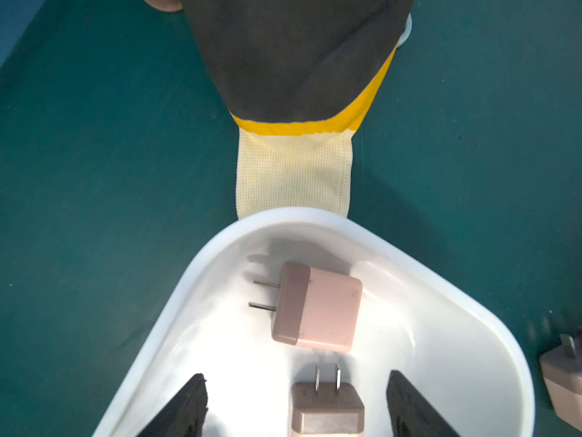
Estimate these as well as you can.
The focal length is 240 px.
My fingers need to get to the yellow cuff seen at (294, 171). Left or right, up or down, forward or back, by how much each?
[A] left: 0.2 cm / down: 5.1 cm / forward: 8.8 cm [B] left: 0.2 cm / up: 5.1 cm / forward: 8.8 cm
B
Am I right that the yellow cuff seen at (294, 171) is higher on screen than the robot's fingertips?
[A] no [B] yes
B
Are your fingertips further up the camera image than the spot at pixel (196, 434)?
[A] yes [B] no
A
